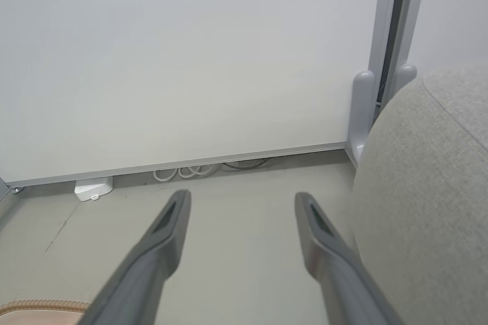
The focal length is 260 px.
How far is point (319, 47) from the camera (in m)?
0.480
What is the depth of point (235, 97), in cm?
54.7
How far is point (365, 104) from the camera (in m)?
0.552
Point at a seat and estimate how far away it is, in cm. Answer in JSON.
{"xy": [484, 208], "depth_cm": 15.5}
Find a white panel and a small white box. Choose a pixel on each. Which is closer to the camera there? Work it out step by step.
White panel: pixel (144, 75), depth ≈ 51.5 cm
Small white box: pixel (93, 188), depth ≈ 71.6 cm
Comparison: 51.5 < 71.6
Answer: white panel
